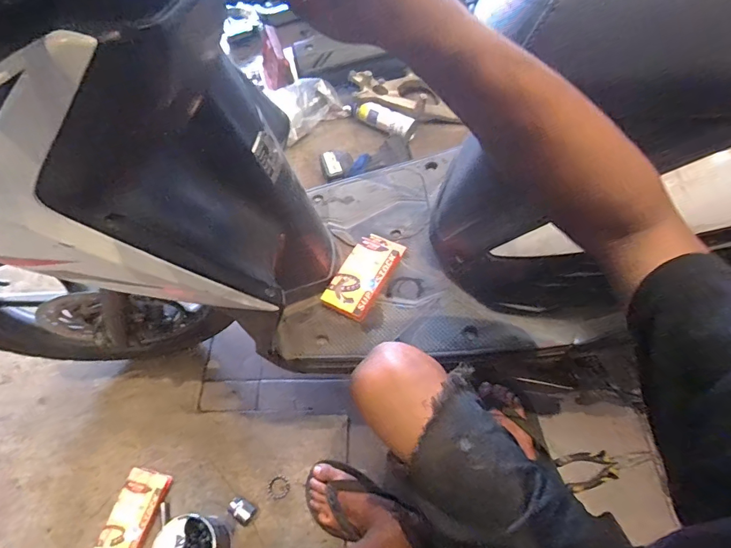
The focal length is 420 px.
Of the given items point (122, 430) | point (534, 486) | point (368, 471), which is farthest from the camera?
point (122, 430)

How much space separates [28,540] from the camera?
0.82 m

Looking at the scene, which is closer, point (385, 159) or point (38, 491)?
point (38, 491)

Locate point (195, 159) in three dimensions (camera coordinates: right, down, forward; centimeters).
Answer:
(-17.3, -11.7, 42.7)

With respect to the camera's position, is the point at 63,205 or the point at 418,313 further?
the point at 418,313

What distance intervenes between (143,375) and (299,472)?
1.427 ft

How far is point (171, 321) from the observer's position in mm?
744

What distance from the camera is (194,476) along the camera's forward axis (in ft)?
2.80

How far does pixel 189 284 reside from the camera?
0.42 meters

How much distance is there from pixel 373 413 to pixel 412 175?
1.606ft

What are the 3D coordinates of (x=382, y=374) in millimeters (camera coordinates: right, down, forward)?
(21, 122, 508)

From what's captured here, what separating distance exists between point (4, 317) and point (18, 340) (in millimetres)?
65

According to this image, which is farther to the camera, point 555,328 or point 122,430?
point 122,430

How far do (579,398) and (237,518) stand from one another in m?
0.74

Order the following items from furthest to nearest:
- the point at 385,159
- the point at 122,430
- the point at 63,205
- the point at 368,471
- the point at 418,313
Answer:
the point at 385,159 → the point at 122,430 → the point at 368,471 → the point at 418,313 → the point at 63,205

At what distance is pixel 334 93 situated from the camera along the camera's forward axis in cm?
146.5

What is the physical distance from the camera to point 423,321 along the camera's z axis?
2.155ft

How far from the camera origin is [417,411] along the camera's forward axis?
0.49 metres

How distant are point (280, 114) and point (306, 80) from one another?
2.803 feet

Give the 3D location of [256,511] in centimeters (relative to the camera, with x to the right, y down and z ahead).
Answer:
(-21.2, 46.2, 81.8)

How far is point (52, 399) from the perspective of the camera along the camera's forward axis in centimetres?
96.8

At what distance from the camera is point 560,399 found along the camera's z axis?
92.8cm

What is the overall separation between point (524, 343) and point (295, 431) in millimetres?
536
